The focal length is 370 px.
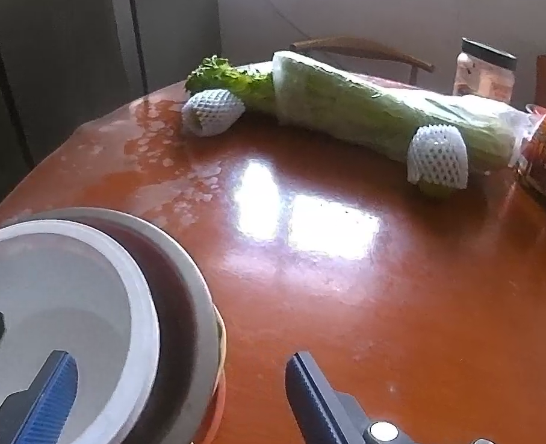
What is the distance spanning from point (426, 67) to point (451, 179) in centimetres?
101.8

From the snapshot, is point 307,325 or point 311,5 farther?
point 311,5

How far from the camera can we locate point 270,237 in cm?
28.5

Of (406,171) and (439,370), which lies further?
(406,171)

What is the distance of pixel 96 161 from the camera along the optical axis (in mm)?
366

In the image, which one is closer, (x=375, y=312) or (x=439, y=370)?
(x=439, y=370)

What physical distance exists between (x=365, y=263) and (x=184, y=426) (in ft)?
0.648

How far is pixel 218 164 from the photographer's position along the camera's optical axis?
1.199 feet

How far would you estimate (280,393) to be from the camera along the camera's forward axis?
7.30 inches

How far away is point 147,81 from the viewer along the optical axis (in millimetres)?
904

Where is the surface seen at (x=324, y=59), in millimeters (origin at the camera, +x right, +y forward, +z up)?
(210, 1251, 582)

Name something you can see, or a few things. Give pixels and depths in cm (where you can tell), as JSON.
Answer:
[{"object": "orange dish", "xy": [215, 418]}, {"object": "white bowl", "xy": [47, 281], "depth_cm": 14.2}, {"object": "round brown table", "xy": [372, 329], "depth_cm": 22.3}]

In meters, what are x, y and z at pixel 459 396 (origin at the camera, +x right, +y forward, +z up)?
(0.119, 0.188, -0.098)

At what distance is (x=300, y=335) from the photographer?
8.52 inches

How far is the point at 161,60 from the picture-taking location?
37.13 inches

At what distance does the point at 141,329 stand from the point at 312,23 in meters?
1.364

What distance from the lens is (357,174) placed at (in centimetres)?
36.8

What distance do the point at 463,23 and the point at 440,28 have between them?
9.6cm
